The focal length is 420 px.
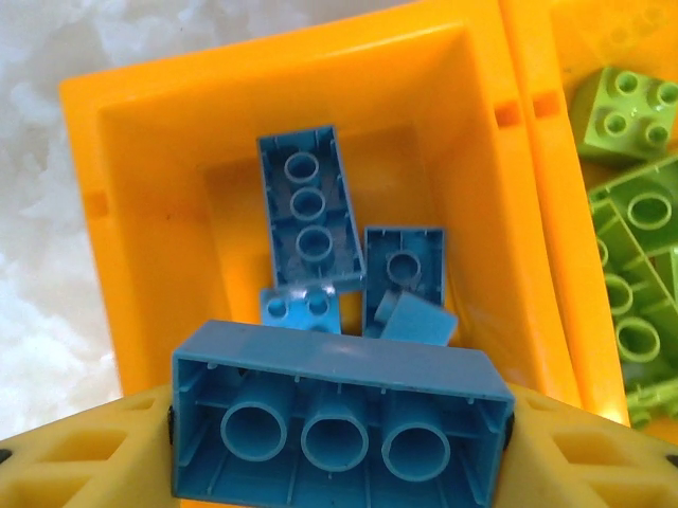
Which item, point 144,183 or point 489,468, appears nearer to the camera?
point 489,468

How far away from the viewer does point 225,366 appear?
83 mm

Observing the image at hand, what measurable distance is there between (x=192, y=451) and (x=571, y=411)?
0.074 m

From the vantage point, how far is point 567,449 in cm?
6.9

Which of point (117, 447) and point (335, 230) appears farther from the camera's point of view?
point (335, 230)

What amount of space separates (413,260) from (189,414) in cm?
10.3

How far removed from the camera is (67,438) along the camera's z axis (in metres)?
0.071

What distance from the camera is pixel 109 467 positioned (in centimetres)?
6.1

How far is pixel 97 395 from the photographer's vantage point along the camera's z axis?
0.192 meters

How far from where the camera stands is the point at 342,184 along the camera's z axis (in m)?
0.155

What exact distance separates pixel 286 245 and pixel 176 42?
0.366 ft

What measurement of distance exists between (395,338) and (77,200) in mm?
159

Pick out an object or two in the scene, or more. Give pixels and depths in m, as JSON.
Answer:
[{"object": "held blue brick", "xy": [339, 370], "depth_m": 0.076}]

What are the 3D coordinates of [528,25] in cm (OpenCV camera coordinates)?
(5.1, -6.0, 10.7)

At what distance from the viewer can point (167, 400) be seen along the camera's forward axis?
0.271 ft

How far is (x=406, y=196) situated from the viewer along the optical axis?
184mm

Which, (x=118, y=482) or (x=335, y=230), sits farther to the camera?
(x=335, y=230)

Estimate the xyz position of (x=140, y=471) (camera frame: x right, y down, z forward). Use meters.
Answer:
(-0.032, 0.036, 0.070)
